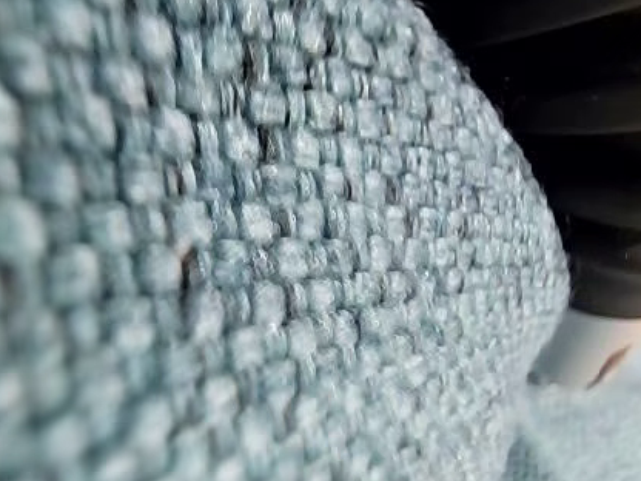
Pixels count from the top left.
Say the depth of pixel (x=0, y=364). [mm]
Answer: It's 32mm away.
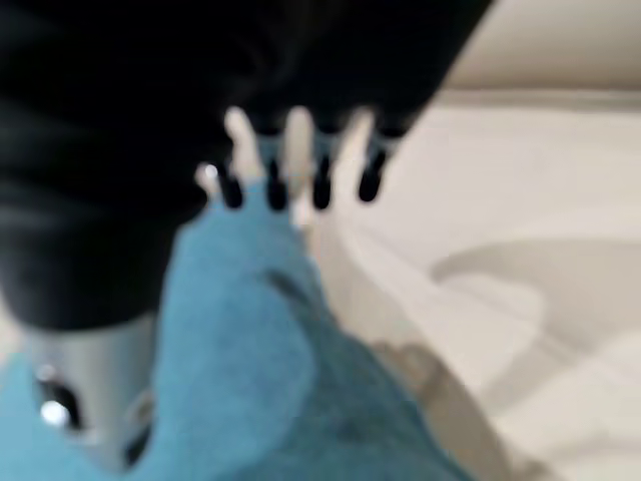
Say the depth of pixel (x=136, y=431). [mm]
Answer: It's 70mm away.
